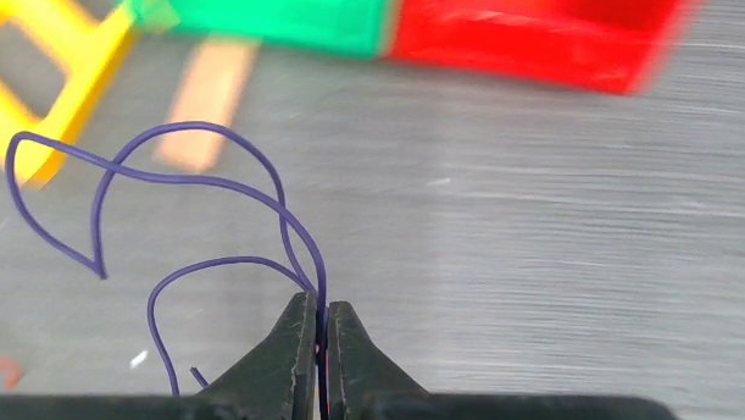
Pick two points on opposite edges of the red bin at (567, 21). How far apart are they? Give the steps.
Physical size ≈ 11.8 cm
Edge pixels: (398, 25), (677, 25)
Size in the image = 677 - 398 = 279 px
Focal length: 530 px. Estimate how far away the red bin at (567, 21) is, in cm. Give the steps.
Distance = focal length · physical size / size in the image = 530 · 11.8 / 279 = 22.4 cm
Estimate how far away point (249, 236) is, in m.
0.266
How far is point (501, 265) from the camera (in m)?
0.268
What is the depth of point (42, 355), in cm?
26.0
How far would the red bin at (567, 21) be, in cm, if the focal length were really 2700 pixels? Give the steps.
Distance = focal length · physical size / size in the image = 2700 · 11.8 / 279 = 114.2 cm
